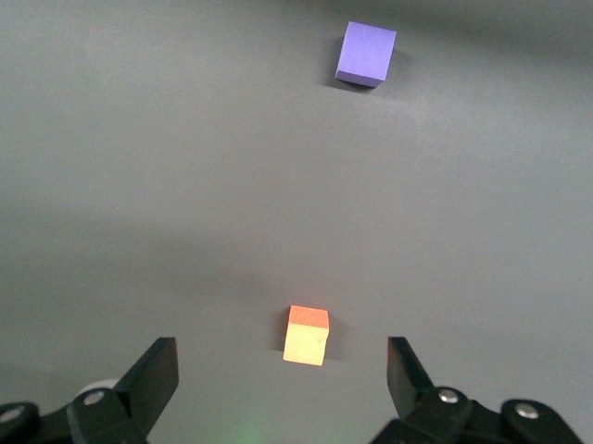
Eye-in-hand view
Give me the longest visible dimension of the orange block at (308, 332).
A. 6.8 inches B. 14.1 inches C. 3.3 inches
C.
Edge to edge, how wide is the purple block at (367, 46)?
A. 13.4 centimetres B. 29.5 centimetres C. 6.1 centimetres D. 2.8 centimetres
C.
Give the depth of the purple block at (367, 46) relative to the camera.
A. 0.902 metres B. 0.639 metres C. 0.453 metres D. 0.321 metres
C.
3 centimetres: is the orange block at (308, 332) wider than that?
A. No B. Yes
B.
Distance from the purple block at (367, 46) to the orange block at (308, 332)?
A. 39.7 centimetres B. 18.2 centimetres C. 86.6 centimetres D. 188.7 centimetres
A.
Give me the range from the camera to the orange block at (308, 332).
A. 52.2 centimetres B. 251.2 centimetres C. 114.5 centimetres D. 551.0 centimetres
A.
